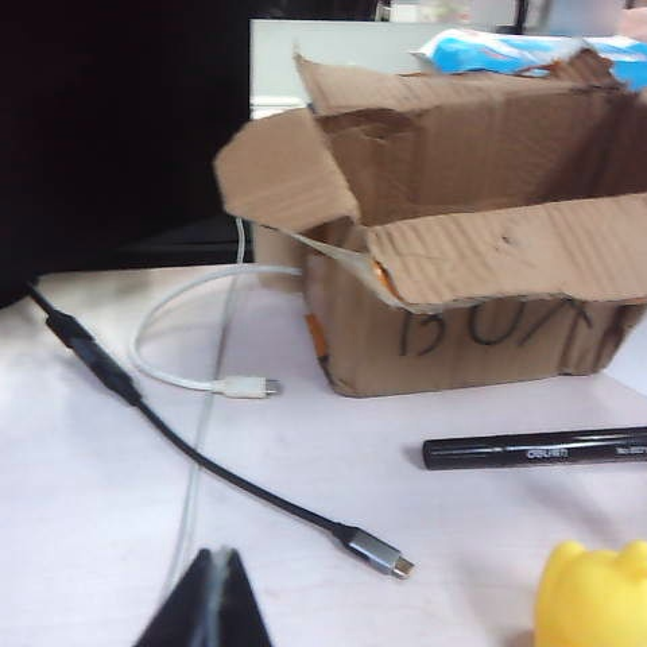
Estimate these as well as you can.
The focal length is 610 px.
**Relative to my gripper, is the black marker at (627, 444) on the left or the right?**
Looks like right.

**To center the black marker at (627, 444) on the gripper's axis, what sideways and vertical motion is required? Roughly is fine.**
The sideways and vertical offset from the gripper's axis to the black marker at (627, 444) is 7 in right and 5 in down.

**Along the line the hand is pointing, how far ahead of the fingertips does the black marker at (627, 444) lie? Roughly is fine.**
Close to 7 in.

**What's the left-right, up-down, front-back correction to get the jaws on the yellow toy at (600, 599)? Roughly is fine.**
To get to the yellow toy at (600, 599): 5 in right, 4 in down and 3 in forward.

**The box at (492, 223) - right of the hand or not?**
Yes

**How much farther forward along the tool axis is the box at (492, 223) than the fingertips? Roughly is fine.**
8 in.

